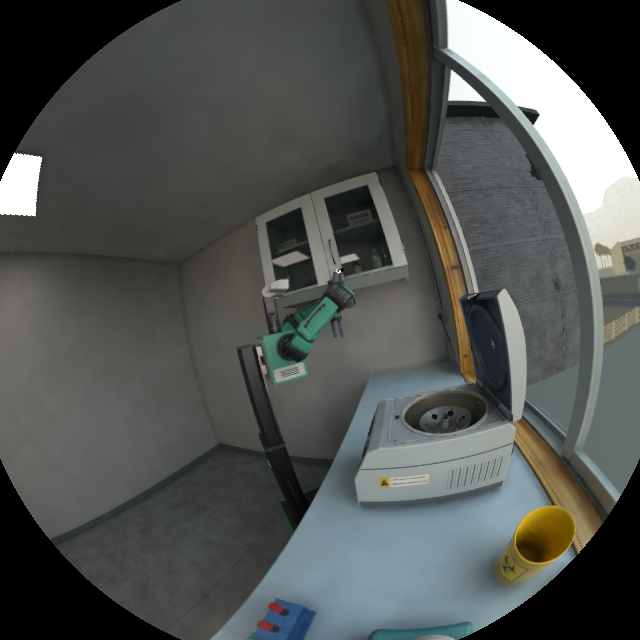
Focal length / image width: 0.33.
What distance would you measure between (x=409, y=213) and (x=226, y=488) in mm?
2883

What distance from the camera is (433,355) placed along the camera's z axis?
4.461ft

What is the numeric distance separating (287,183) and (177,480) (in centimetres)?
312.2

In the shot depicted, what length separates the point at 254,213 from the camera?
1.728 m

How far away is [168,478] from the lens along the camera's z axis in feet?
4.531

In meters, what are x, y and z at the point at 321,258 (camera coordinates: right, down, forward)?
(0.009, -0.371, 1.231)

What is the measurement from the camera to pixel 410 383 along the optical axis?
1.146 metres

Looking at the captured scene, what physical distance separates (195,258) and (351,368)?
2.122 meters

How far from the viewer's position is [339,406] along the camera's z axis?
1637 mm

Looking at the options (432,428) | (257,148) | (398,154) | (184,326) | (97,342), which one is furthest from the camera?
(184,326)

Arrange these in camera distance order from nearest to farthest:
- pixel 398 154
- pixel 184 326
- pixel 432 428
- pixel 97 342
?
pixel 432 428, pixel 398 154, pixel 97 342, pixel 184 326

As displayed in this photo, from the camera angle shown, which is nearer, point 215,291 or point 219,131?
point 219,131

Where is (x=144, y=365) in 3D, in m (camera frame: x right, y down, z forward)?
(-1.825, 0.473, 1.614)

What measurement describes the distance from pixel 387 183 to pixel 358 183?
45.0cm

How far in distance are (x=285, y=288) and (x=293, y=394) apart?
1.199 metres

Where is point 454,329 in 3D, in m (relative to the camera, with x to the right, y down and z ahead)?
(0.769, 0.054, 1.032)

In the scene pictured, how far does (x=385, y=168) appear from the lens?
4.433 ft

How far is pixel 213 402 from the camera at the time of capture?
2189 mm

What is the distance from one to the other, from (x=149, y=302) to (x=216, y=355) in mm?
1006

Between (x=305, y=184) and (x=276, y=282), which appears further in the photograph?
(x=305, y=184)

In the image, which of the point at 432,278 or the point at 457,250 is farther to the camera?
the point at 432,278

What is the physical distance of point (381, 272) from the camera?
114.5 cm

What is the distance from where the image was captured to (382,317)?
147.5cm
